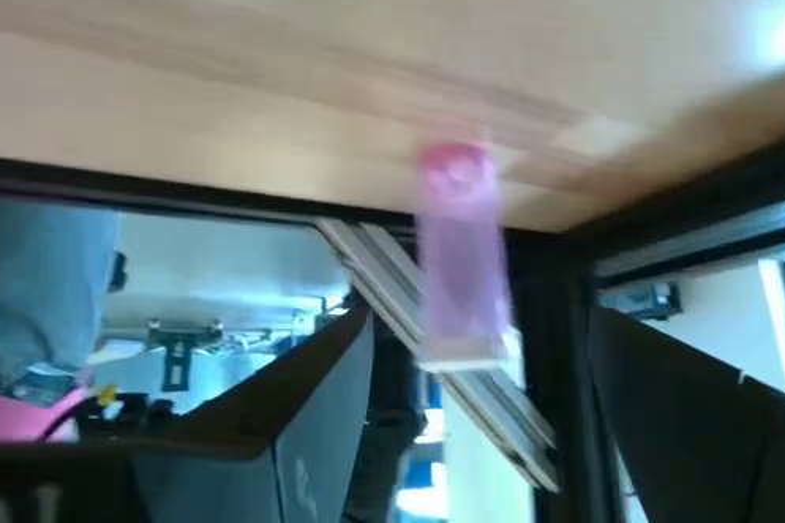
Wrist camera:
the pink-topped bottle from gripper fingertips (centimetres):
4
